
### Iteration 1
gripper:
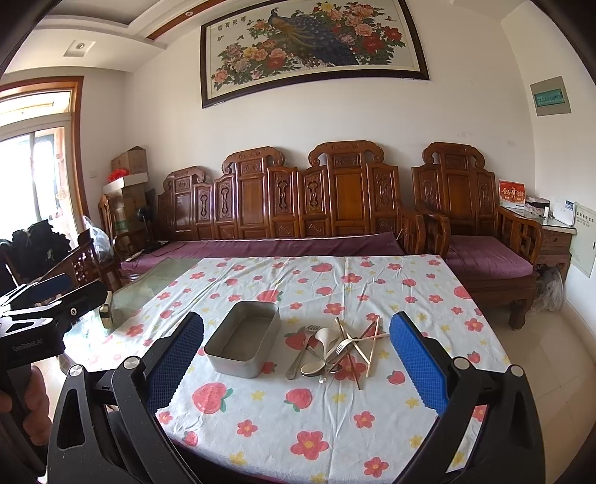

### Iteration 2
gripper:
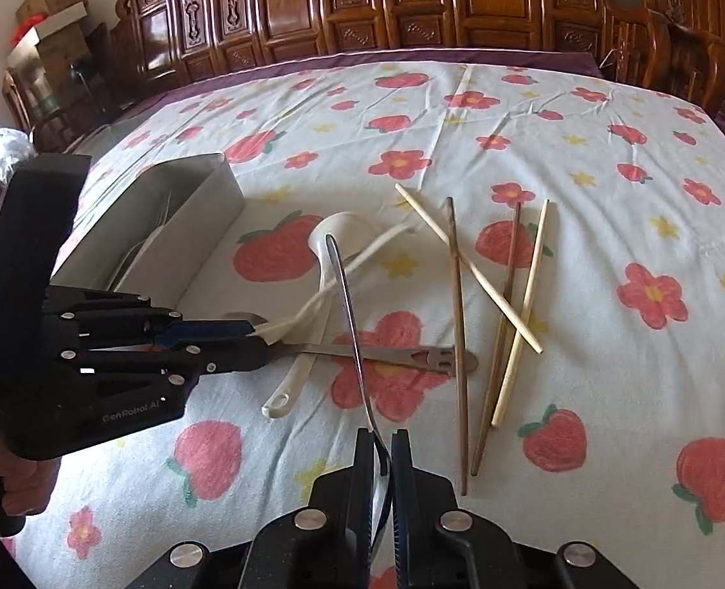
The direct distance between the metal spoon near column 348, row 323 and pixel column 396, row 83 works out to 0.43m.
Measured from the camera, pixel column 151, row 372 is 0.15m away.
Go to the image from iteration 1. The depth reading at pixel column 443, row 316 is 0.49m.
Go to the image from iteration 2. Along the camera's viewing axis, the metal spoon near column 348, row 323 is 0.24m out.
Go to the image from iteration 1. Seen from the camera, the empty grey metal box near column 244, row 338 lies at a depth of 0.52m.
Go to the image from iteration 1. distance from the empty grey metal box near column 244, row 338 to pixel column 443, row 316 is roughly 0.51m
